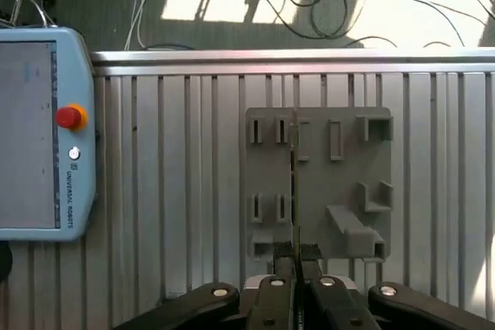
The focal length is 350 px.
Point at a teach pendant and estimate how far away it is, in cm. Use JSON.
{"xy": [31, 148], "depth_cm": 47.2}
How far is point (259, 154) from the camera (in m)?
0.495
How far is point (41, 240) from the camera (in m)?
0.473
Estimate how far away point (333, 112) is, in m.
0.492
